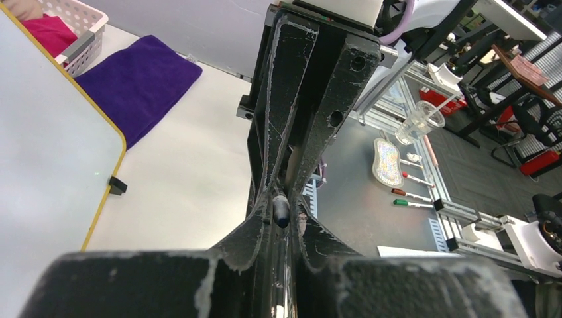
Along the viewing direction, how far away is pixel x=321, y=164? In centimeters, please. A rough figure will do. about 67 cm
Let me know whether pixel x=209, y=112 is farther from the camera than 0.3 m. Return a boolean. true
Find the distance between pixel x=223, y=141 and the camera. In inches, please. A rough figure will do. about 23 in
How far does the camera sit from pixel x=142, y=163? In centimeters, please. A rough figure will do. about 48 cm
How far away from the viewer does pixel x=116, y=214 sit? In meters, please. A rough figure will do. about 0.42 m
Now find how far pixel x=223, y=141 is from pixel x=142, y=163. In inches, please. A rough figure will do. about 6 in
